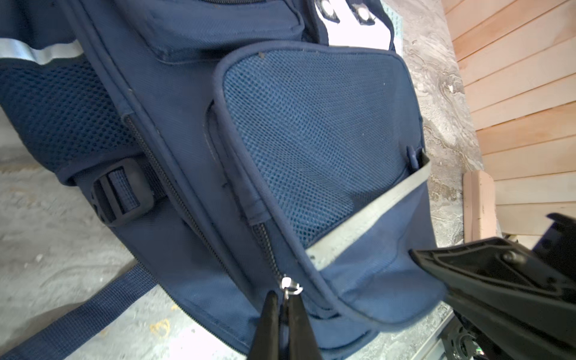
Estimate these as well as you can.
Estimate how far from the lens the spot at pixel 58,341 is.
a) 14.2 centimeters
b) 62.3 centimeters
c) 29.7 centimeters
a
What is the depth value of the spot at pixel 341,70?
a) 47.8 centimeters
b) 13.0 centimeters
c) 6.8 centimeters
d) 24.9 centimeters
b
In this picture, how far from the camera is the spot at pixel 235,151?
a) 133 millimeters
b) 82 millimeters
b
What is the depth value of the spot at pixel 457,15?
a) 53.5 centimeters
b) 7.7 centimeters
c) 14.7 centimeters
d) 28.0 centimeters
a
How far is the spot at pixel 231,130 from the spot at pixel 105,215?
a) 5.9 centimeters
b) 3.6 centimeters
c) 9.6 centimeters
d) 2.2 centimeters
c
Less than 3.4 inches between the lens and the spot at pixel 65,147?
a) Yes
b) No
b
